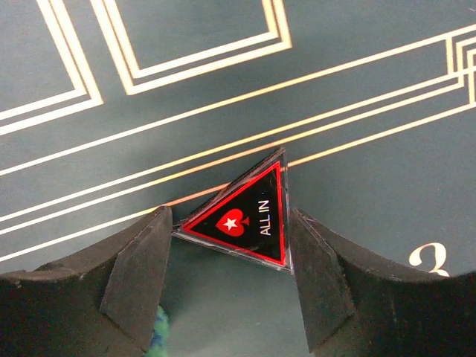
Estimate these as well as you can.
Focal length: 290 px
> Give the lateral move that would center the gripper on the black-red triangular marker.
Right 0.6 centimeters
> Estimate the camera's range to the black-red triangular marker.
(A) 14.6 centimeters
(B) 7.9 centimeters
A
